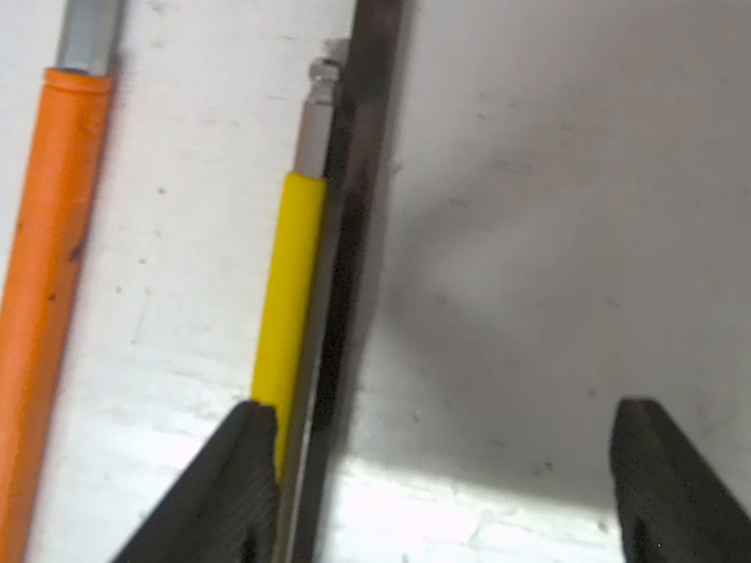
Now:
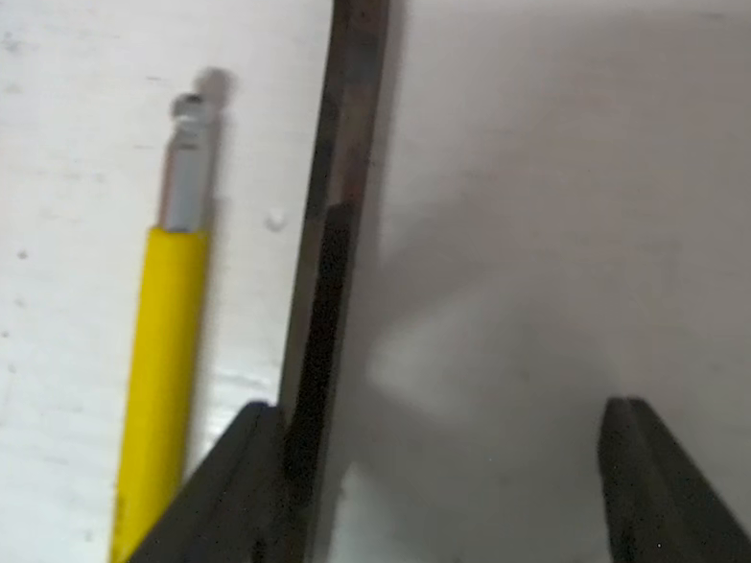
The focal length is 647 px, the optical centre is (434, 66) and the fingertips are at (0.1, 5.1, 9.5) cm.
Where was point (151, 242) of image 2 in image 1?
[287, 184]
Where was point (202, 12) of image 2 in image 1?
out of view
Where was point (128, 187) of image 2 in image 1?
[260, 133]
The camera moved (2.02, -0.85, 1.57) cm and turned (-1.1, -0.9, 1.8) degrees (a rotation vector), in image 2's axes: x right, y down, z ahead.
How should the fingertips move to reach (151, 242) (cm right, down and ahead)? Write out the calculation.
In image 1: (287, 184)
Lens distortion: small
Without the rotation = (287, 184) rotated by (1.1, 0.9, -1.8) degrees = (302, 175)
Parallax in x = 302 - 151 = 151 px
Pixels from centre = 302 - 434 = -132 px
Depth = (focal length * move right - pixels from centre * move ahead) / parallax = (647 * 2.02 - (-132) * 1.57) / 151 = (1306.94 - (-207.24)) / 151 = 1514.18 / 151 = 10.0 cm
Right of the camera = (x - centre x) * depth / focal length = (151 - 434) * 10.0 / 647 = -4.4 cm
Down from the camera = (y - centre y) * depth / focal length = (242 - 66) * 10.0 / 647 = 2.7 cm
From the fingertips = (right, down, depth) - fingertips = (-4.4, 2.7, 10.0) - (0.1, 5.1, 9.5) = (-4.5, -2.4, 0.5) cm
Would the fingertips close on that exact spot? no
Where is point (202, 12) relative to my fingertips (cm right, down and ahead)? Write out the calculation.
In image 1: out of view, so can't triangulate
Estimated depth ~ 10.6 cm
Right of the camera = (x - centre x) * depth / focal length = (202 - 434) * 10.6 / 647 = -3.8 cm
Down from the camera = (y - centre y) * depth / focal length = (12 - 66) * 10.6 / 647 = -0.9 cm
From the fingertips = (right, down, depth) - fingertips = (-3.8, -0.9, 10.6) - (0.1, 5.1, 9.5) = (-3.9, -6.0, 1.1) cm
Would the fingertips close on that exact spot? no
